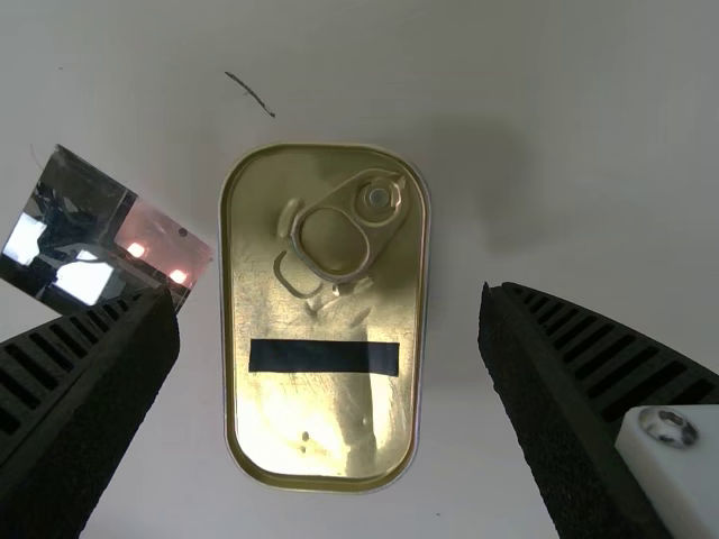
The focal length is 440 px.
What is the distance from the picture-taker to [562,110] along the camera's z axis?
0.504ft

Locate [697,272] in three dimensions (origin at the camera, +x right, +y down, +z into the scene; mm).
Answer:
(126, 1, 163)

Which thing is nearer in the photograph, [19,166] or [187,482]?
[19,166]

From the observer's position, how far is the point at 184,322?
0.175 meters

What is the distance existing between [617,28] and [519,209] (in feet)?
0.222

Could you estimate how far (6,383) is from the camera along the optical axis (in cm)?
7.5

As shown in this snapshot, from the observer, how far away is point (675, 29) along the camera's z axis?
148 mm

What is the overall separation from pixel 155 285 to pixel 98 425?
4.15 inches

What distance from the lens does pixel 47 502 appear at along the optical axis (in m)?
0.063

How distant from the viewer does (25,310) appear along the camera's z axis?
177 millimetres

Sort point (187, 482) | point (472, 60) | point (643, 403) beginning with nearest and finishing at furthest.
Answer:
1. point (643, 403)
2. point (472, 60)
3. point (187, 482)

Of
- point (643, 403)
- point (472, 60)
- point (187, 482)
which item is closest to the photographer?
point (643, 403)

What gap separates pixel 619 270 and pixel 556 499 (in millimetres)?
117

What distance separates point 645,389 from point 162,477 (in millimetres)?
190

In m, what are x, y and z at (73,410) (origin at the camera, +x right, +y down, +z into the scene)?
(-0.046, 0.023, 0.070)

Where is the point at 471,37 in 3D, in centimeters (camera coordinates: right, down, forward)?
(3.8, -7.9, 15.0)

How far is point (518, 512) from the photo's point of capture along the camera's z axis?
0.184 meters

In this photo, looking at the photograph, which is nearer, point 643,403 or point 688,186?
point 643,403

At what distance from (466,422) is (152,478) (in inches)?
5.39

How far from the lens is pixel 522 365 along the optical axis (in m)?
0.088

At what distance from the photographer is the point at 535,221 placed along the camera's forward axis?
16.2cm

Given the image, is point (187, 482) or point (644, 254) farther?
point (187, 482)

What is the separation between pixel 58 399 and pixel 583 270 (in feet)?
0.536
